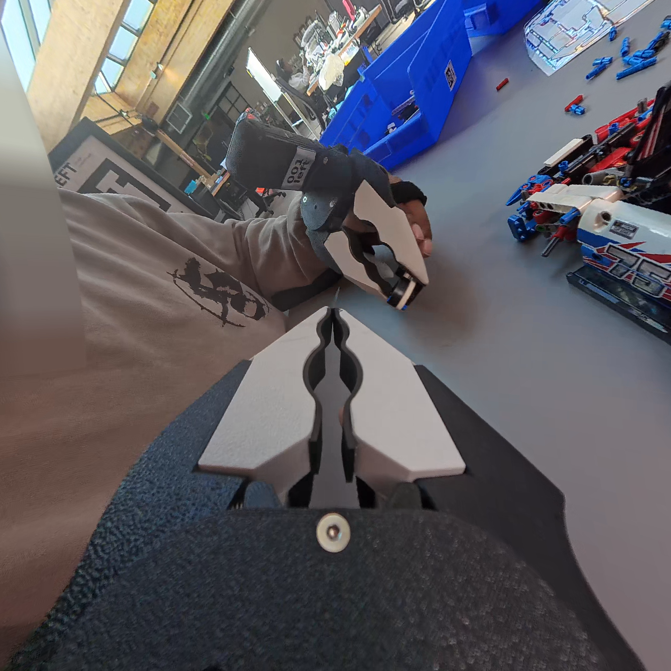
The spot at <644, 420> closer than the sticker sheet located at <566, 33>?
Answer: Yes
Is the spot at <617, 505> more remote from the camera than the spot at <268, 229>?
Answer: No
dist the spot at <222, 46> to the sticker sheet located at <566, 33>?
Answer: 6985 mm
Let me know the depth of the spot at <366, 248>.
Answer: 283 mm
